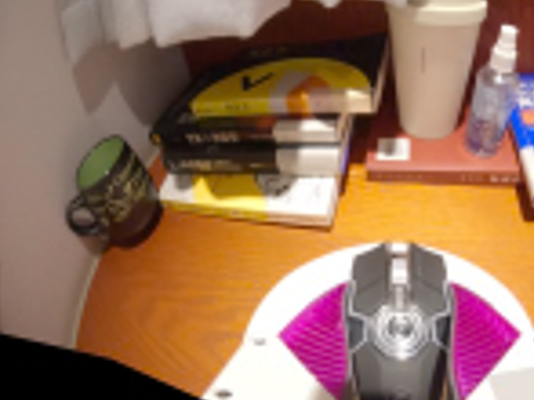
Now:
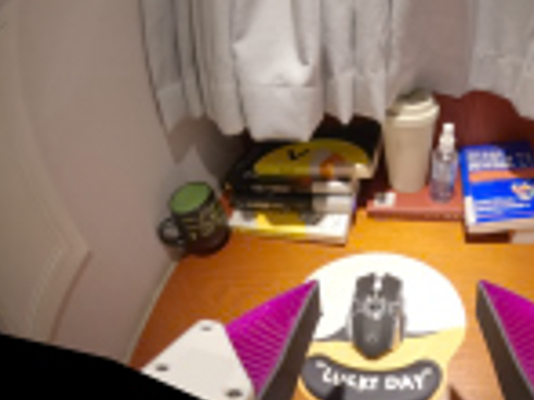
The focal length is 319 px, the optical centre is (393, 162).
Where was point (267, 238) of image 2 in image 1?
[210, 217]
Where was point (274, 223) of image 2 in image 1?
[218, 194]
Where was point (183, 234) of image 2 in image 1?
[95, 218]
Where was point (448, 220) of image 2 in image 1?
[496, 184]
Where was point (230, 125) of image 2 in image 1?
[128, 27]
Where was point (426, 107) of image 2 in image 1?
out of view
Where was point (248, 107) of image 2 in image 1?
out of view
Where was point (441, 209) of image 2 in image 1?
[484, 167]
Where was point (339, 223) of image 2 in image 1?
[321, 192]
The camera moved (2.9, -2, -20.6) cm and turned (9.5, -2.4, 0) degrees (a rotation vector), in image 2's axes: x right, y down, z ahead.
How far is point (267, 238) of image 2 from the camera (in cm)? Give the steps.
Match in image 1: (210, 217)
Lens distortion: too large to triangulate
Estimated depth ≈ 49.7 cm
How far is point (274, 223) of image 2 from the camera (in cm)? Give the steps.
Match in image 1: (218, 194)
Lens distortion: too large to triangulate
Estimated depth ≈ 49.7 cm
